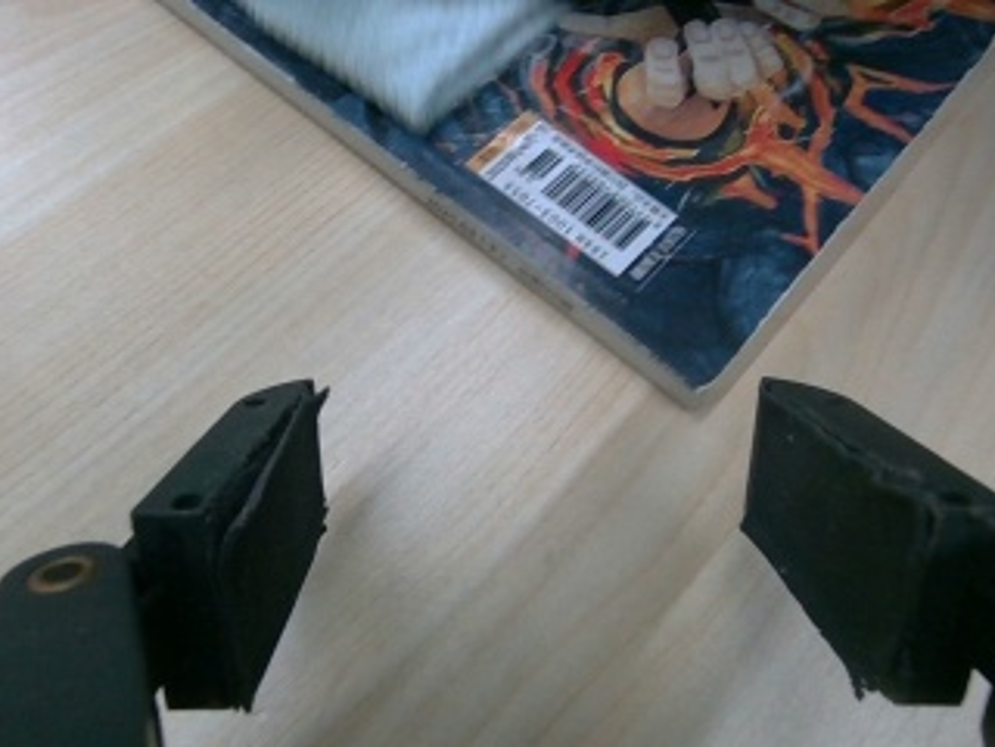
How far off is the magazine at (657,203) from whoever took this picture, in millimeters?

134 millimeters.

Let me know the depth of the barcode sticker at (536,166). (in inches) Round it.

I'd estimate 5 inches.

